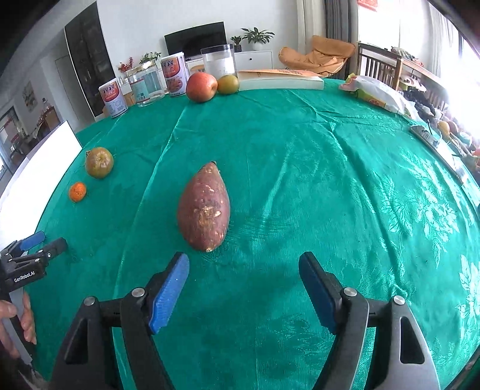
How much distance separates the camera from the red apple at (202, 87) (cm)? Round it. 30 cm
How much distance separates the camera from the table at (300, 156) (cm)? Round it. 20 cm
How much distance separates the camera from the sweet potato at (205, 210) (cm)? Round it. 12 cm
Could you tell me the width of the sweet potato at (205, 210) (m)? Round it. 0.04 m
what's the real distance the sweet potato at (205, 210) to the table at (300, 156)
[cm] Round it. 13 cm
